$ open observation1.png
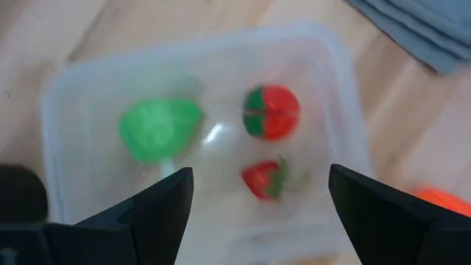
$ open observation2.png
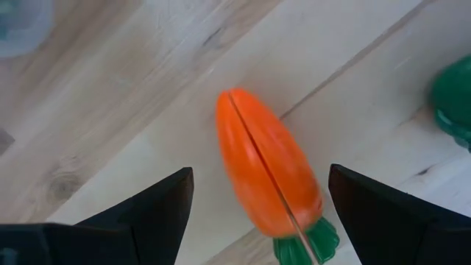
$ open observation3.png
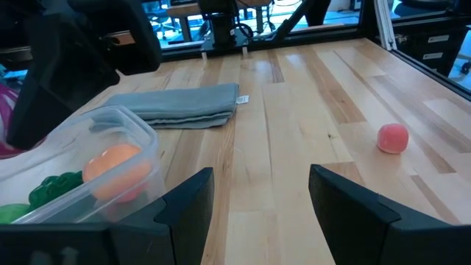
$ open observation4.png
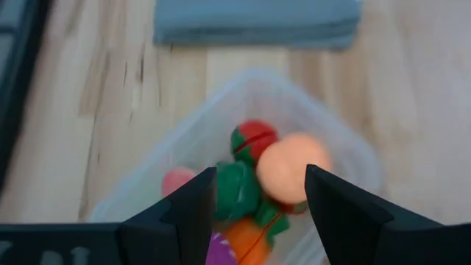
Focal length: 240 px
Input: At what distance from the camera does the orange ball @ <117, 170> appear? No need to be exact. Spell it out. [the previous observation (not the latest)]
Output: one hundred seventy millimetres
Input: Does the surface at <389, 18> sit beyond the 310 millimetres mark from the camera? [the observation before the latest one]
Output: yes
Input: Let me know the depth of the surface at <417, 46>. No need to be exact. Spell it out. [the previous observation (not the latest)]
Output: five hundred ninety-one millimetres
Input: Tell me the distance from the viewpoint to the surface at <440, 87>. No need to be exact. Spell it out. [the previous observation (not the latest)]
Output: three hundred sixty-five millimetres
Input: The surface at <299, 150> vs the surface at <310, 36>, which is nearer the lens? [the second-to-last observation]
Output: the surface at <299, 150>
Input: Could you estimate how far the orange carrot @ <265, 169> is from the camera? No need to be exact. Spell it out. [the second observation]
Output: ninety-eight millimetres
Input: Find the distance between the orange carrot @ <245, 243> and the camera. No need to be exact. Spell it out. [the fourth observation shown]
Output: one hundred seventy-seven millimetres
